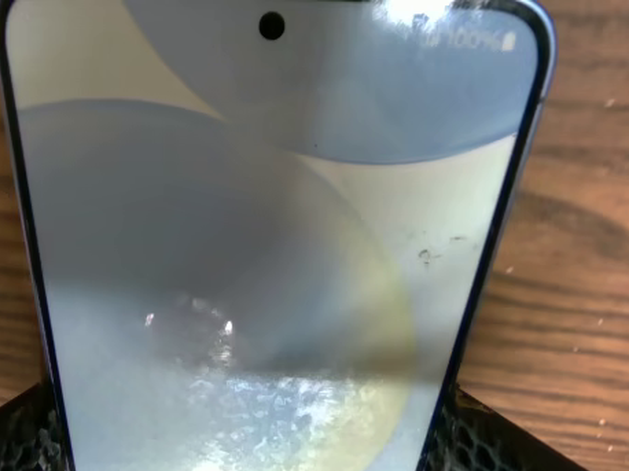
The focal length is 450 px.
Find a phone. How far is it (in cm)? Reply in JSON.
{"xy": [271, 144], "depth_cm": 6.5}
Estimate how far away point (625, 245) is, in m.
0.080
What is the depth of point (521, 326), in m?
0.087
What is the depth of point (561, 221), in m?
0.078
